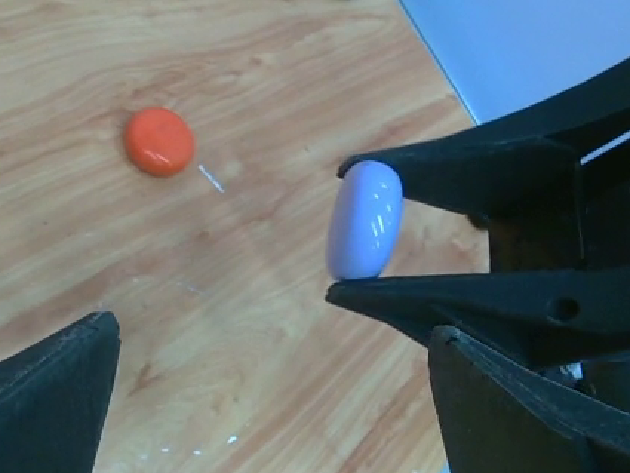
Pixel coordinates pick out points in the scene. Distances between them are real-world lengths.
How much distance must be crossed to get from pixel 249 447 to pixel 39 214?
0.649 feet

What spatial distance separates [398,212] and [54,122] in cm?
26.0

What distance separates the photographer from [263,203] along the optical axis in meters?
0.453

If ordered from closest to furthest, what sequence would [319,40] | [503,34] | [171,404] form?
1. [171,404]
2. [319,40]
3. [503,34]

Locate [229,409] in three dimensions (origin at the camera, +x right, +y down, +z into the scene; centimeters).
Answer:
(-5.6, 11.3, 37.0)

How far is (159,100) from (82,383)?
34.0 cm

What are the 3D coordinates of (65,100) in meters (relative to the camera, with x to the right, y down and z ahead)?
(-0.166, -0.091, 0.377)

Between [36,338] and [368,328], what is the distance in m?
0.258

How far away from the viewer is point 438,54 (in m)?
0.787

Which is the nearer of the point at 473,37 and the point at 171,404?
the point at 171,404

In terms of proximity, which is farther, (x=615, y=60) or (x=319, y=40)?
(x=615, y=60)

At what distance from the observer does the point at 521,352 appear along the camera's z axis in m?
0.207

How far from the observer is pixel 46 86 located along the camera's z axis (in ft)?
1.219

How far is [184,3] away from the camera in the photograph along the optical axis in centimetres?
47.7

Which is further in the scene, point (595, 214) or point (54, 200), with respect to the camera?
point (54, 200)

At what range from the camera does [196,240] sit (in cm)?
40.2

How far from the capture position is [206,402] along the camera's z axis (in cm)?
36.2

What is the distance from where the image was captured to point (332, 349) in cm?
44.3

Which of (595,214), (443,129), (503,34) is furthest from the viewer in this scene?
(503,34)

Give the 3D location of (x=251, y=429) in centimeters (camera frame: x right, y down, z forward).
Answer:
(-4.2, 12.7, 37.5)

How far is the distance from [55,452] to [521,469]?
0.082 m

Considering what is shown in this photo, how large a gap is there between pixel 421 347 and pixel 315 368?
4.77 inches

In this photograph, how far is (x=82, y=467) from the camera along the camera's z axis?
0.119 meters
